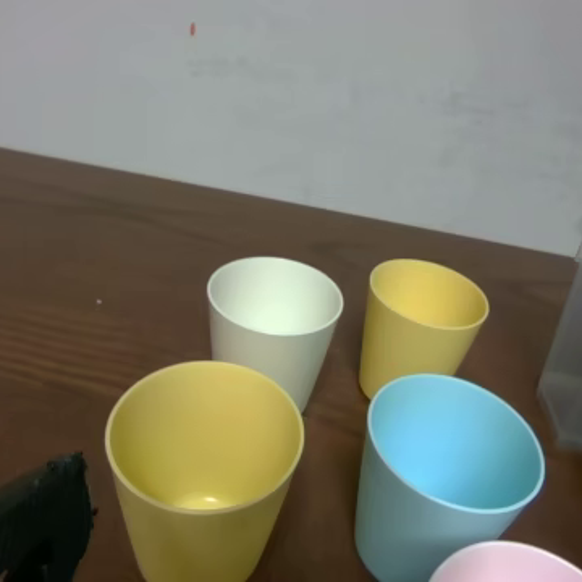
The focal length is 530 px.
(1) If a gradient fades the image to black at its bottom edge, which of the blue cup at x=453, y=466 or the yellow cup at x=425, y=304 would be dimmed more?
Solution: The blue cup
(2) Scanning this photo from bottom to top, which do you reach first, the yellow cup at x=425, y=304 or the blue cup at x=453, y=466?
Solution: The blue cup
